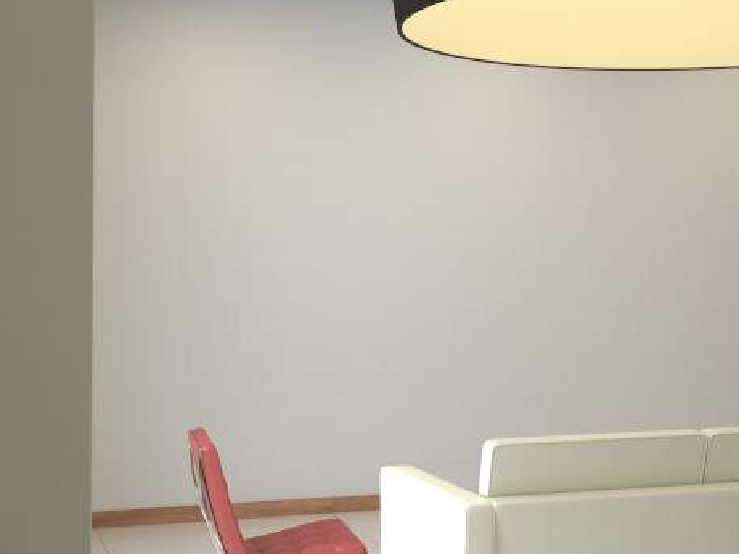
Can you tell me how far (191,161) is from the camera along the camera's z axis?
28.2 feet

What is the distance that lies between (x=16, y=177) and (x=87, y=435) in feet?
1.63

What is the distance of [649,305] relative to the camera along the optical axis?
9394 millimetres

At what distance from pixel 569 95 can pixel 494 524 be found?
518 cm

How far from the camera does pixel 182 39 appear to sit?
8565 mm

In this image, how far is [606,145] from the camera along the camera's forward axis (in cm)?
931

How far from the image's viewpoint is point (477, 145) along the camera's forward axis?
9075 mm

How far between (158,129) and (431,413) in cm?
244

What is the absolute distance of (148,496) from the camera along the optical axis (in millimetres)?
8528

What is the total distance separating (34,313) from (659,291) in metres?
7.21

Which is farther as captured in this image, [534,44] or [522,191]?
[522,191]

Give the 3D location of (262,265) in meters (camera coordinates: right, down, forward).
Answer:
(-0.65, -0.07, 8.70)

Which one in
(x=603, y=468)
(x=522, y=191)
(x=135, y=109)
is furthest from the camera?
(x=522, y=191)

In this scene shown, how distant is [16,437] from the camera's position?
2660 millimetres

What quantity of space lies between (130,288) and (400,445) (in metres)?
1.93

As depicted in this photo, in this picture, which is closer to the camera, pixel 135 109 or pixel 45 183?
pixel 45 183

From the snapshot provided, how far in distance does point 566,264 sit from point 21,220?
685 cm

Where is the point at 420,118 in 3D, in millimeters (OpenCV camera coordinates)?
(321, -1009, 8969)

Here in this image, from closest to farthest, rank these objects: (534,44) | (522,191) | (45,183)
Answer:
(534,44) → (45,183) → (522,191)

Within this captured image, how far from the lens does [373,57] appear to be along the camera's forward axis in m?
8.88

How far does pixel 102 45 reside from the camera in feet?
27.7

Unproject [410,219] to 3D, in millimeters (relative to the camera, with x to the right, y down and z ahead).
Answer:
(259, -366, 8950)

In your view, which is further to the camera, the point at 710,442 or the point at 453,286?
the point at 453,286
